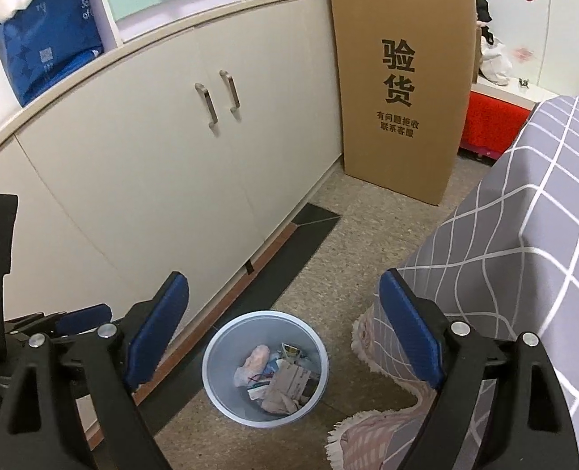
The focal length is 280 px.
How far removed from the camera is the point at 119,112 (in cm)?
36.6

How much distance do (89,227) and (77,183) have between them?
0.284 ft

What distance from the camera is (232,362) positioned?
606mm

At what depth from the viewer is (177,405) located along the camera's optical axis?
668 mm

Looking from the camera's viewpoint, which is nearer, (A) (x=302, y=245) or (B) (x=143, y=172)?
(B) (x=143, y=172)

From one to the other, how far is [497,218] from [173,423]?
35.37 inches

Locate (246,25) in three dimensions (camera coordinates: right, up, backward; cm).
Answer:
(-9.4, 45.8, -47.3)

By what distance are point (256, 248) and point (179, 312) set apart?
0.793m

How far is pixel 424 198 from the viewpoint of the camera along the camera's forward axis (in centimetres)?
98.7

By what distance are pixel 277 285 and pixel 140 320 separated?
822mm

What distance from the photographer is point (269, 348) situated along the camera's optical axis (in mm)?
665

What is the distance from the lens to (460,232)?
0.177 m

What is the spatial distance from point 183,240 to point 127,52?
1.414 feet

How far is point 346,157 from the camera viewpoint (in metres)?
1.088

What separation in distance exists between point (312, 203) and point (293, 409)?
75.7 centimetres

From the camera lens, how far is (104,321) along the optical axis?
0.634 feet

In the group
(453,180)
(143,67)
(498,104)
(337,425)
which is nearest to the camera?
(337,425)

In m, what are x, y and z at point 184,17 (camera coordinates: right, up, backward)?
(-0.239, 0.484, -0.446)

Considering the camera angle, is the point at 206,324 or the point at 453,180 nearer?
the point at 206,324

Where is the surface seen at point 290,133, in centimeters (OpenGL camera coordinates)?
(0.3, 29.9, -77.9)

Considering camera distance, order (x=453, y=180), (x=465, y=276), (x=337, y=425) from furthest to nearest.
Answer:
(x=453, y=180) → (x=337, y=425) → (x=465, y=276)

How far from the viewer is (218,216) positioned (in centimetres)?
68.3
